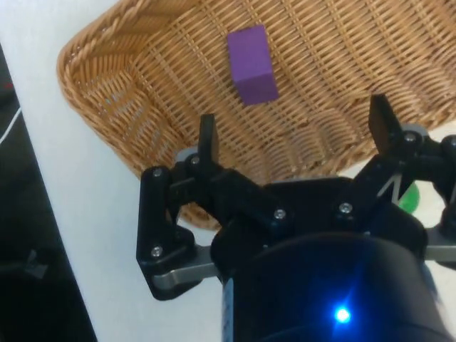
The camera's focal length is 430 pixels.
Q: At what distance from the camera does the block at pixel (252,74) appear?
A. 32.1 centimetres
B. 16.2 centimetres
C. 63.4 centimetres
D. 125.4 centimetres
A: A. 32.1 centimetres
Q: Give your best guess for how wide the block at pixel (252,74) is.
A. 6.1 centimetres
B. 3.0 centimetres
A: B. 3.0 centimetres
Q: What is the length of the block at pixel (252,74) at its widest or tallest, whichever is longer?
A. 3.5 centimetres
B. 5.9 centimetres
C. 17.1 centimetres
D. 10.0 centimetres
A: B. 5.9 centimetres
